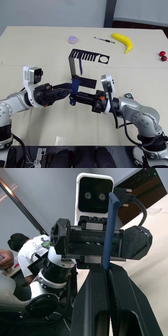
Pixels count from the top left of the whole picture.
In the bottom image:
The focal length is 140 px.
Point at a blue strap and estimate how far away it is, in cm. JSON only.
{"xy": [109, 228], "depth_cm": 7.7}
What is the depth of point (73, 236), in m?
0.149
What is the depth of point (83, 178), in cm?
16.2
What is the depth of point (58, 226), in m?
0.125
